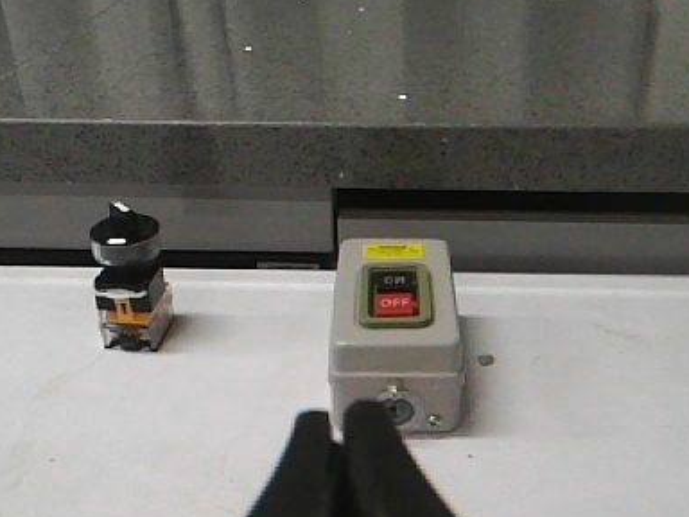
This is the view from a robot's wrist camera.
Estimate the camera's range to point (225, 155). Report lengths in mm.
499 mm

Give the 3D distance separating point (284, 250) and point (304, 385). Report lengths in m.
0.131 m

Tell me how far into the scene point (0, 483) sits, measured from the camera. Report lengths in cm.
37.6 cm

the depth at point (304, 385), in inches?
17.1 in

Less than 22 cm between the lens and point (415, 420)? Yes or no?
no

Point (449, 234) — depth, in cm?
52.8 cm

